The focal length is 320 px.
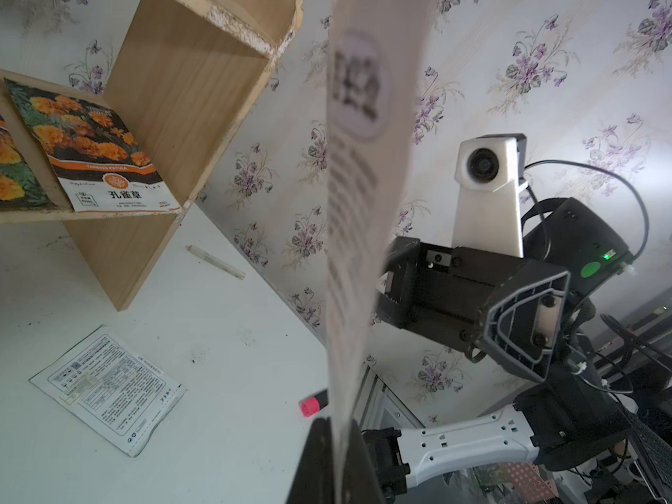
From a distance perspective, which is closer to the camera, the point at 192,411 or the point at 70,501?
the point at 70,501

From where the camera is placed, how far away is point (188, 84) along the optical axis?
0.39m

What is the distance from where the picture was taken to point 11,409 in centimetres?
35.5

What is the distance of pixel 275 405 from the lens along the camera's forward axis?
1.912 ft

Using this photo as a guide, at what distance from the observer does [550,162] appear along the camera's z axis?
0.66 metres

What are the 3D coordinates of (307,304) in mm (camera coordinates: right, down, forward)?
(-76, 131, 875)

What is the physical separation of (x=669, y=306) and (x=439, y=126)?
56.6cm

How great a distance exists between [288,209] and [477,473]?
802 millimetres

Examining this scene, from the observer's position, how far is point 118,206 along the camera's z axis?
341 millimetres

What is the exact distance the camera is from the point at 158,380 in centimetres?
47.5

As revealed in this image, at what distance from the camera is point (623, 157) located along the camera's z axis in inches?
24.47

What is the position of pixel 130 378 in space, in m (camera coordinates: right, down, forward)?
(-0.281, 0.163, 0.451)

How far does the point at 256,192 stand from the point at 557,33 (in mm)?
709

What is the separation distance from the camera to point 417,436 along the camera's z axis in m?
0.50

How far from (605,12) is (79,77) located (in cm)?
94.7

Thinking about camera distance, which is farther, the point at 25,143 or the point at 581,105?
the point at 581,105

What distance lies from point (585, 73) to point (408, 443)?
0.70 meters

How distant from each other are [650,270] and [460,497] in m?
0.62

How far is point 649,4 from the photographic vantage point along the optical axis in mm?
559

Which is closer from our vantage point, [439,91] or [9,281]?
[9,281]

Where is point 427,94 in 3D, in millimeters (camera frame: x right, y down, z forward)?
(196, -315, 686)

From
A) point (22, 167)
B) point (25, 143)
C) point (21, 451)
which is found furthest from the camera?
point (21, 451)

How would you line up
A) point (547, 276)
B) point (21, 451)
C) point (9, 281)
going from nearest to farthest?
point (547, 276), point (21, 451), point (9, 281)
